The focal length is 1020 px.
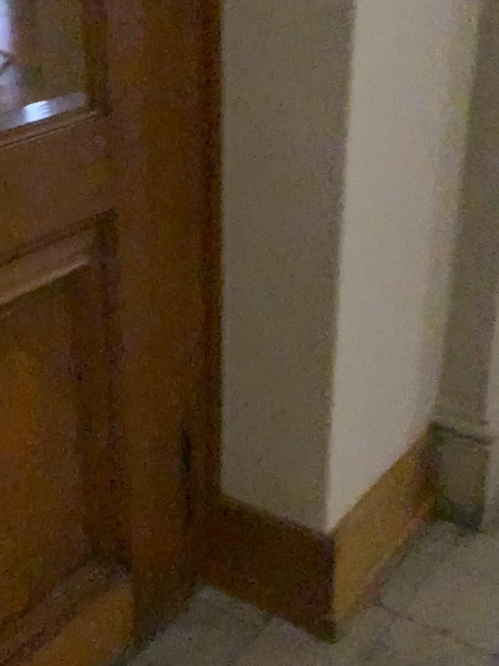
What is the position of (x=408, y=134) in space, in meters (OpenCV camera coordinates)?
(0.29, -0.36, 1.85)

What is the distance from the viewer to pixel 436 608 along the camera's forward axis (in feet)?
6.85

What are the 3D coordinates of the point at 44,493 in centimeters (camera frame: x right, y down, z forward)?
(-32, 25, 161)

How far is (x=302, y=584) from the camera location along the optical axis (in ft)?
6.64

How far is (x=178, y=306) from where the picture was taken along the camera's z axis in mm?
1831

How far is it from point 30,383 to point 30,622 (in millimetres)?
417

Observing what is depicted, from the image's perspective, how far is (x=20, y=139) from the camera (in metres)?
1.36

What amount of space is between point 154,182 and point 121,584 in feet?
2.43

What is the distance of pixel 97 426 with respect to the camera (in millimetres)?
1696

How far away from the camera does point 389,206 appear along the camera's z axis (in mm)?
1904

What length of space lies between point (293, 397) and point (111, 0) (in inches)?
31.3

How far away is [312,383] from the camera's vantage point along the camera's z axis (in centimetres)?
184

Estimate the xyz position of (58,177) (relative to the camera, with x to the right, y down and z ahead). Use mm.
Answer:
(-271, -221, 1442)

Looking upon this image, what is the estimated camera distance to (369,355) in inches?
78.0

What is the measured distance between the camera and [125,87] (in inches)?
59.2
